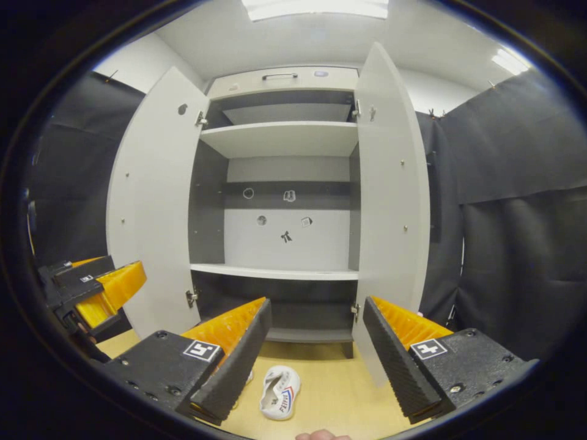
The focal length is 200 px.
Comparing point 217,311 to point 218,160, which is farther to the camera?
point 218,160

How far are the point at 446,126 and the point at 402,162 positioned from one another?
1232 millimetres

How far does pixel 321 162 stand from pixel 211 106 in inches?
18.89

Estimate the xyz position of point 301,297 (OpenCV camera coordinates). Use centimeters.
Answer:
(2.7, 33.8, 70.0)

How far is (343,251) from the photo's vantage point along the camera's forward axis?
27.86 inches

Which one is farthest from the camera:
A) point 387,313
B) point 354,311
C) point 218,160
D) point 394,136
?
point 218,160

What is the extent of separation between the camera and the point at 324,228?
717mm

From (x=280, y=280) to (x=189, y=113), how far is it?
2.361 ft

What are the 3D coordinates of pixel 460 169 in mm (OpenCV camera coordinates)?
(964, -352, 797)

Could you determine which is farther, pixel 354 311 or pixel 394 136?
pixel 354 311

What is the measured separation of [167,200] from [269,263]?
470 mm

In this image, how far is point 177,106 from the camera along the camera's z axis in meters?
0.354

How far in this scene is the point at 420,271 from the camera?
184 millimetres

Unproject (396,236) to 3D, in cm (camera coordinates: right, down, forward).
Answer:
(14.8, 2.6, 25.2)

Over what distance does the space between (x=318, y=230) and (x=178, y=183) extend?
507mm

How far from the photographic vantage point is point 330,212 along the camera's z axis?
71.4cm

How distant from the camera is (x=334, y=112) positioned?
0.613 meters

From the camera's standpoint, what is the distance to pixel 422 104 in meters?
0.952

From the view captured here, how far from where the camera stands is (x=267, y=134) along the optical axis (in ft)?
1.786

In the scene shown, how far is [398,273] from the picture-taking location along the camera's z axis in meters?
0.234

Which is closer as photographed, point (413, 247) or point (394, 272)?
point (413, 247)

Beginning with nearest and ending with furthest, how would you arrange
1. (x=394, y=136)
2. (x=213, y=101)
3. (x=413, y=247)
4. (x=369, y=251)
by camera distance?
(x=413, y=247)
(x=394, y=136)
(x=369, y=251)
(x=213, y=101)

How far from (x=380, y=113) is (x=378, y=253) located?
300 millimetres
